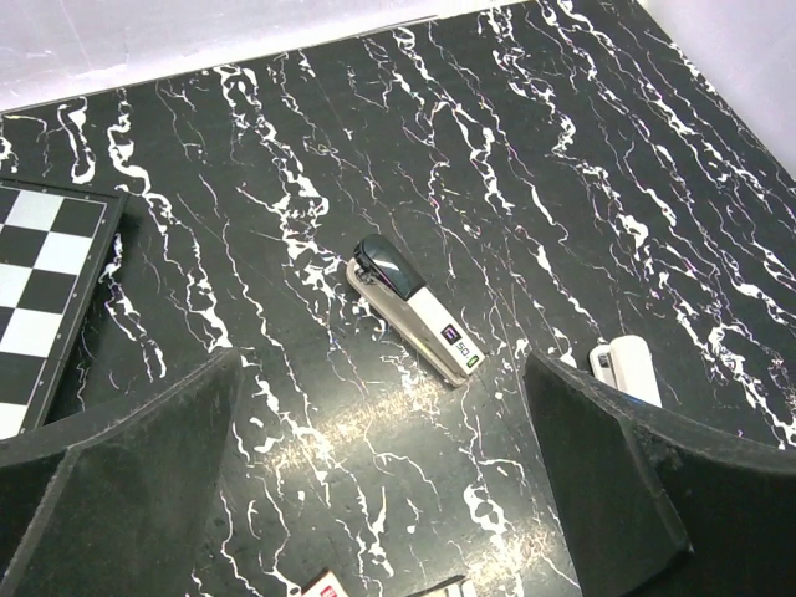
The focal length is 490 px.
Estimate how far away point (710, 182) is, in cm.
58.4
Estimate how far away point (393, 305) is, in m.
0.424
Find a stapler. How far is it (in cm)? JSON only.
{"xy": [379, 273], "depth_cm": 40.9}
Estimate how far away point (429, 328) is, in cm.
40.5
